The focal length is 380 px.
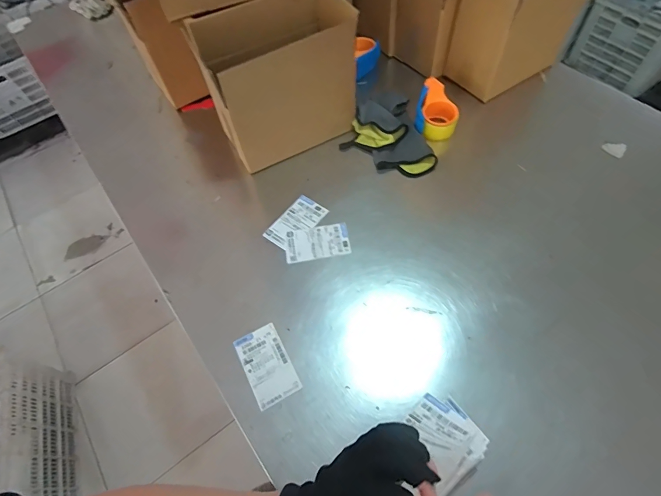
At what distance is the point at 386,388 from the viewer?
629mm

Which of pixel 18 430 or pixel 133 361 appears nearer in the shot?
pixel 18 430

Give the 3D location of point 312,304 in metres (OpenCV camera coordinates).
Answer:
(-0.033, 0.106, 0.711)

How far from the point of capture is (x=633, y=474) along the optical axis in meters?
0.523

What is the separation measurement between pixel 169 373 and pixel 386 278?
1.078m

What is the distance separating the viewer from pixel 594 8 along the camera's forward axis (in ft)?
5.380

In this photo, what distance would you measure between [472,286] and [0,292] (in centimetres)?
191.8

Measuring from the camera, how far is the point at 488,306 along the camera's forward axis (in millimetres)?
687

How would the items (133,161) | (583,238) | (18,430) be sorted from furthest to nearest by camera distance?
(18,430) > (133,161) > (583,238)

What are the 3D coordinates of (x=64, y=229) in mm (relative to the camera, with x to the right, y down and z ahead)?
(-1246, -89, 1780)

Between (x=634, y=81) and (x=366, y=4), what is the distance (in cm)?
139.4

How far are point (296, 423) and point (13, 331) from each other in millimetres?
1510

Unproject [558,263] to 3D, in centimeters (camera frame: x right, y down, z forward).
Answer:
(41.9, 2.8, 69.7)

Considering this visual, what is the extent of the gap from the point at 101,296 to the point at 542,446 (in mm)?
1645

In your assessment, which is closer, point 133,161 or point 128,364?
point 133,161

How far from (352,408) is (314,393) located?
67mm

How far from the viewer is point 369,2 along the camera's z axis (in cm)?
98.9

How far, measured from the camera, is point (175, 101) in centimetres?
100.1

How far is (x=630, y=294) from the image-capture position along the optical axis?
65.4cm

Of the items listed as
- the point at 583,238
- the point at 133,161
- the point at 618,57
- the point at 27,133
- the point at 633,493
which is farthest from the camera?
the point at 27,133

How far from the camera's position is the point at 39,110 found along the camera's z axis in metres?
1.921

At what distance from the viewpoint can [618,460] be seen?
1.768 feet

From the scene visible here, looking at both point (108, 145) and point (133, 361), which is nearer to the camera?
point (108, 145)
